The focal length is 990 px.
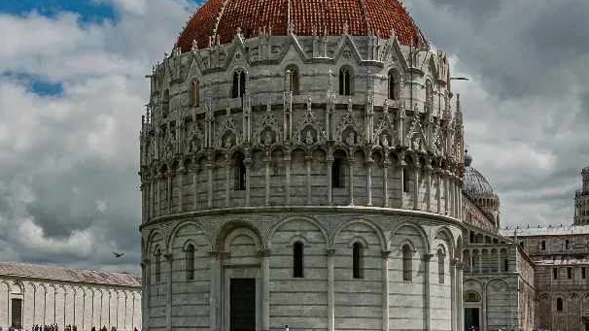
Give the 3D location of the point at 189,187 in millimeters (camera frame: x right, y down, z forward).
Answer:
(-6334, 1344, 59317)

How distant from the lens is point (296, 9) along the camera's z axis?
6046cm

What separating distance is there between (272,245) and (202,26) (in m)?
15.8

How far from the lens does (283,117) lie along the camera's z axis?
56.9m

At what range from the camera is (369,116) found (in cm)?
5704

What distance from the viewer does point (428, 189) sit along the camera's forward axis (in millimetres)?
59517

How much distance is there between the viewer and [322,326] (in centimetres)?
5576

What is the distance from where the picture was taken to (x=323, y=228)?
56101mm

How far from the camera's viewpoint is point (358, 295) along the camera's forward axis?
56344mm

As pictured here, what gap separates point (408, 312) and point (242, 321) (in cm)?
952

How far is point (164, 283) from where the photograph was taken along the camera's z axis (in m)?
60.3

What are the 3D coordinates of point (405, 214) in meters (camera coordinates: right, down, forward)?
(6.34, 2.79, 57.70)

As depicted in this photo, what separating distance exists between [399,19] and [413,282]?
55.8 ft

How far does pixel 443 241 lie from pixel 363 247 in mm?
6401

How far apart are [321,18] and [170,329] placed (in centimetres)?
2077

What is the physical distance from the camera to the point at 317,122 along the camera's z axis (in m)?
56.8

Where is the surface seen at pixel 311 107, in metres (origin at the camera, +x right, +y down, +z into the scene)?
(0.96, -3.34, 57.13)

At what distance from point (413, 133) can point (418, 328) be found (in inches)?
443
